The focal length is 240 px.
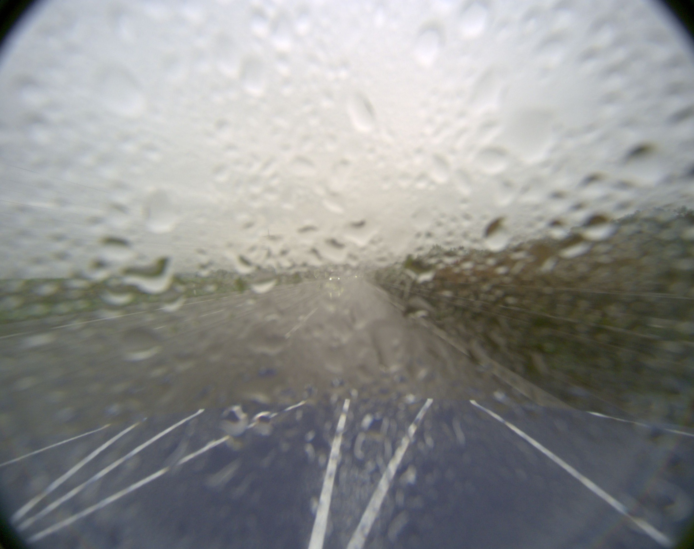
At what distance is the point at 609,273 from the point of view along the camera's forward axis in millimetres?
3996

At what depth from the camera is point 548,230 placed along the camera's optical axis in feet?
123

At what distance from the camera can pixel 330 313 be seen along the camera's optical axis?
9.96 metres

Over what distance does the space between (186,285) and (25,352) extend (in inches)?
872

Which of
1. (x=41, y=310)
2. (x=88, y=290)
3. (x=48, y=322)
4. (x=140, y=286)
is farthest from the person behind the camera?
(x=140, y=286)

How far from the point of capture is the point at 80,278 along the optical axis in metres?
18.7

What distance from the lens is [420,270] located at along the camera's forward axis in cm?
1251

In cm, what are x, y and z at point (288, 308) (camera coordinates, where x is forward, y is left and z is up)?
(1196, 294, -154)

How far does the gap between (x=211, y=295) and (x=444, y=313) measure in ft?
71.8

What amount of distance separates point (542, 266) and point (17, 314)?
21058mm

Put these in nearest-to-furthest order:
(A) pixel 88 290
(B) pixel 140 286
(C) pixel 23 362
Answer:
(C) pixel 23 362, (A) pixel 88 290, (B) pixel 140 286

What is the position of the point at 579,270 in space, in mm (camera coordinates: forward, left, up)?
(4187, -3978, 112)

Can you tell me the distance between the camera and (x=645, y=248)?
23554 millimetres

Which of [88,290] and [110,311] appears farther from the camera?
[88,290]

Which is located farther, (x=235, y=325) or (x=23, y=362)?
(x=235, y=325)

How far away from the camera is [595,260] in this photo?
4164mm

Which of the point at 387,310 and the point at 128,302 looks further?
the point at 128,302

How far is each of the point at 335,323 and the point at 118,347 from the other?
568cm

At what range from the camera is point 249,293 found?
78.4ft

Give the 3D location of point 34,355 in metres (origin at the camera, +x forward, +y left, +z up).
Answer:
(5.68, 7.31, -1.81)

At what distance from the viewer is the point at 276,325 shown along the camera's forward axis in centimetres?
829

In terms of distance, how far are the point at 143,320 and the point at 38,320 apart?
207 inches

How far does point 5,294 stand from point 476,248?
2762 inches
